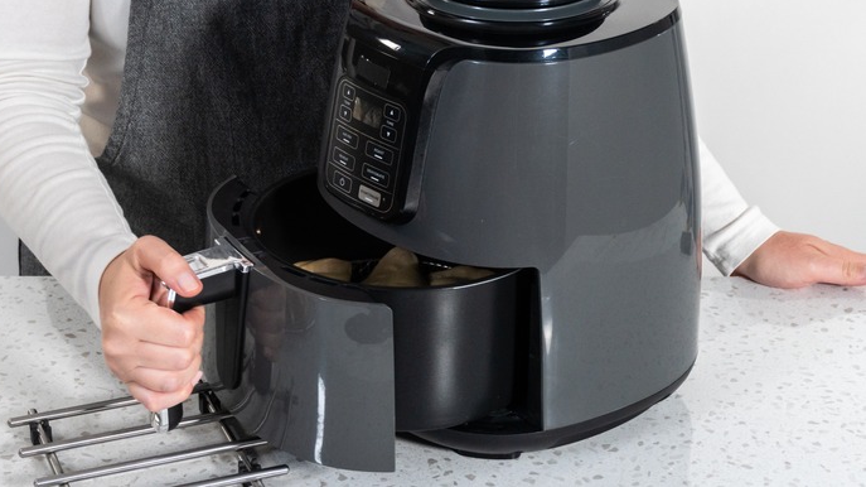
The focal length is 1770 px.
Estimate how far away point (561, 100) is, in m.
1.208
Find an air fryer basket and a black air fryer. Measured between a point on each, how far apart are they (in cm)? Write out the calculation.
Air fryer basket: pixel (424, 318), depth: about 124.0 cm
Black air fryer: pixel (478, 183), depth: about 122.4 cm
Gap across the image: about 10.1 cm
Depth gap = 124.0 - 122.4 = 1.6 cm
Total distance = sqrt(gap across the image^2 + depth gap^2) = sqrt(10.1^2 + 1.6^2) = 10.2 cm
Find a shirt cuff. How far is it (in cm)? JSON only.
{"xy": [738, 240], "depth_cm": 162.9}
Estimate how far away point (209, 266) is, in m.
1.261
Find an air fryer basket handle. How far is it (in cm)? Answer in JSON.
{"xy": [217, 288], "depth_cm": 126.1}
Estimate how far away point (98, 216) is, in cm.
144.4
